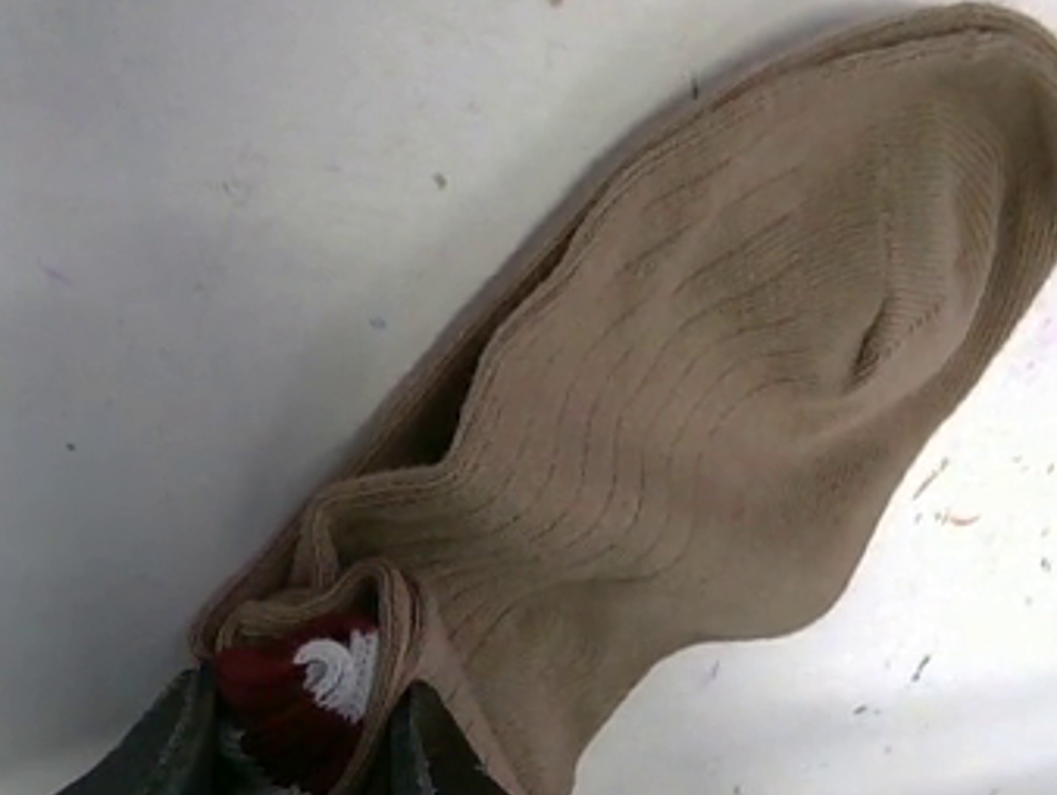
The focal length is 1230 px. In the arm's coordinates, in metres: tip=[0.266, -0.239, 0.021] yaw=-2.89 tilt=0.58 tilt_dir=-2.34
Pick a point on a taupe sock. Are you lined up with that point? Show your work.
Taupe sock: at (655, 442)
Where the gripper would land: (312, 704)
Offset right in the image ≈ 0.054 m
Offset up in the image ≈ 0.020 m
Image right, in the arm's axes = (cos(yaw), sin(yaw)) = (cos(-2.89), sin(-2.89)) = (-0.969, -0.249)
Image up, in the arm's axes = (-sin(yaw), cos(yaw)) = (0.249, -0.969)
Move = offset right × image right + offset up × image up = 0.054 × (-0.969, -0.249) + 0.020 × (0.249, -0.969) = (-0.047, -0.033) m
Target = tip + move = (0.266, -0.239) + (-0.047, -0.033) = (0.219, -0.272) m
Length of the move = √((-0.047)² + (-0.033)²) = 0.057 m
Lined up (within 0.02 m)? 0.057 ≥ 0.02, so no
